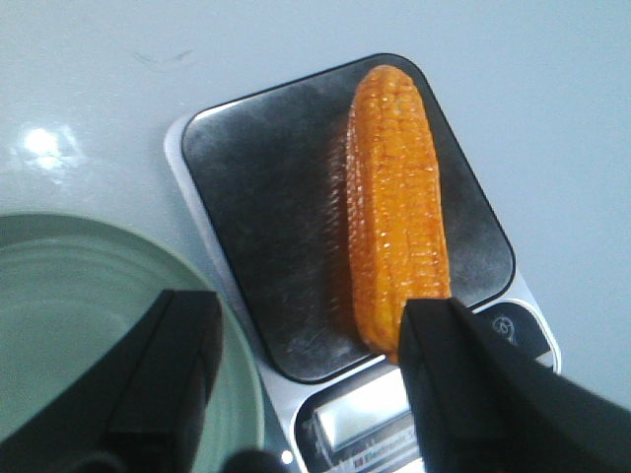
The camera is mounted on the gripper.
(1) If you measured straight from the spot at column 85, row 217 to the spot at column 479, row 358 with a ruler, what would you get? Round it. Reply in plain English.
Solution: My estimate is 19 centimetres.
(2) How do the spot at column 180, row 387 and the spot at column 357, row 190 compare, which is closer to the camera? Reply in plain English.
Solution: The nearer one is the spot at column 180, row 387.
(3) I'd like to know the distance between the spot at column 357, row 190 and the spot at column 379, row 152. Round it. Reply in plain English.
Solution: They're about 2 centimetres apart.
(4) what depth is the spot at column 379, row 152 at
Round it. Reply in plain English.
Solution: That's 21 centimetres.
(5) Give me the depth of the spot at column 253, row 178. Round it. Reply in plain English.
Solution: Somewhere near 23 centimetres.
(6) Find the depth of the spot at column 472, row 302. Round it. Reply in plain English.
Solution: 24 centimetres, roughly.
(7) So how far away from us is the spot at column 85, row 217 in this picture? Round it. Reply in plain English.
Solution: Maybe 22 centimetres.
